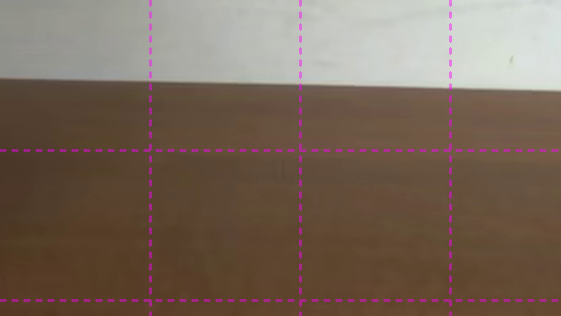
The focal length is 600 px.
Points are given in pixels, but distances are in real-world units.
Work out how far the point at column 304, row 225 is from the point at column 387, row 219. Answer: ~5.8 centimetres
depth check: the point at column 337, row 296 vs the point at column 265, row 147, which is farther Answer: the point at column 265, row 147
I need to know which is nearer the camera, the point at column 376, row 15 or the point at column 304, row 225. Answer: the point at column 304, row 225
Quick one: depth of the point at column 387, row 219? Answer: ~41.1 centimetres
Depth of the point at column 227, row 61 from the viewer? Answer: ~62.6 centimetres
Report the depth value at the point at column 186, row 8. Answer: ~60.6 centimetres
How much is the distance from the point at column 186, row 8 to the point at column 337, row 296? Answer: ~36.6 centimetres
